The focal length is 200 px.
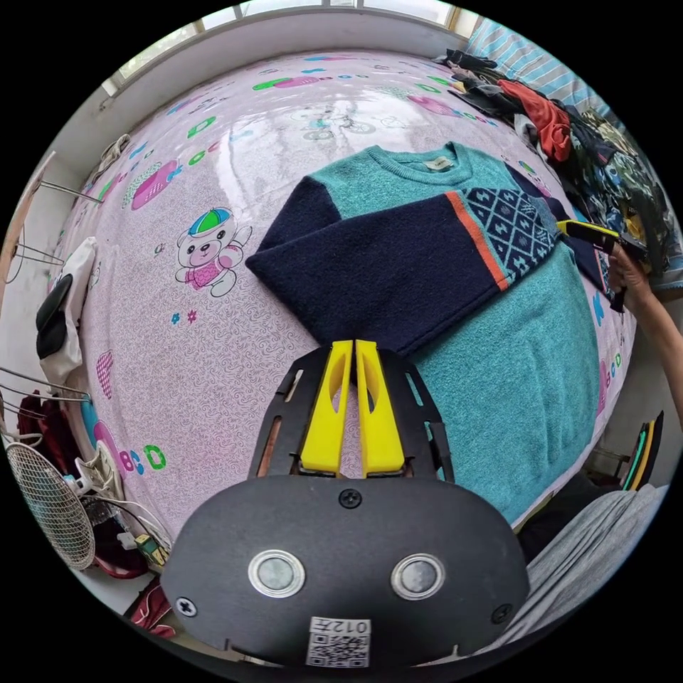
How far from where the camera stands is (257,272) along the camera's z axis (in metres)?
0.190

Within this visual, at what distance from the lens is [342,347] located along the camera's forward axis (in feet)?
0.392

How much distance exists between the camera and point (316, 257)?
0.191 meters

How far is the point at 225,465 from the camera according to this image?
0.633 feet

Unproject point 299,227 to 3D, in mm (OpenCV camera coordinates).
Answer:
(-53, -136, 201)

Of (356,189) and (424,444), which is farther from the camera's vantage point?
(356,189)

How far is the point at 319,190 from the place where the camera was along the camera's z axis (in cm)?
19.8

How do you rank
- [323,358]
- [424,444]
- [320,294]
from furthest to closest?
[320,294] → [323,358] → [424,444]

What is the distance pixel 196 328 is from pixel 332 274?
175mm

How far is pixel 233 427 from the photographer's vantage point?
0.196m

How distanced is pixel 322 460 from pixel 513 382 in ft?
0.914

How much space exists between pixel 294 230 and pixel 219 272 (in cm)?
10.5

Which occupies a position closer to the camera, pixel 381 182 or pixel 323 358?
pixel 323 358

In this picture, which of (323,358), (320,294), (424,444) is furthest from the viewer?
(320,294)

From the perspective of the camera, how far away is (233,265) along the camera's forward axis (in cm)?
20.6

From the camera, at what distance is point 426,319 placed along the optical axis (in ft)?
0.654

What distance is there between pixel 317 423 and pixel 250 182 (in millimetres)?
333

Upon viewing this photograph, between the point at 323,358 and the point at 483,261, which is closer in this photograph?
the point at 323,358

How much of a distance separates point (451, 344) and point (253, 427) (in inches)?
9.49

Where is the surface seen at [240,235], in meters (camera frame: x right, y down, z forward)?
(-0.131, -0.140, 0.208)

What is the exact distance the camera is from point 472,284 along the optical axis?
207 millimetres

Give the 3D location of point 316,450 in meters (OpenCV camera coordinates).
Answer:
(-0.011, 0.037, 0.066)

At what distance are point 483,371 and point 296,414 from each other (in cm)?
23.3
